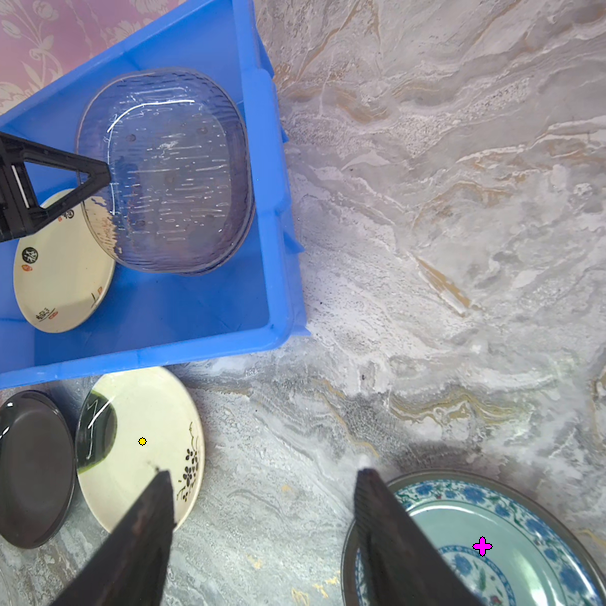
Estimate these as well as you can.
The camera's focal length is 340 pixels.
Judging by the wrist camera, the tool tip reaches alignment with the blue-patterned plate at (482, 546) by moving down.
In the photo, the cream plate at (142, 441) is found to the left of the gripper.
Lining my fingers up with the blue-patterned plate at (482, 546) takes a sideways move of 0.144 m to the right.
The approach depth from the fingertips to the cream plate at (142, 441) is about 0.175 m.
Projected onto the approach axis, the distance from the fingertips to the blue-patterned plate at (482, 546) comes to 0.069 m.
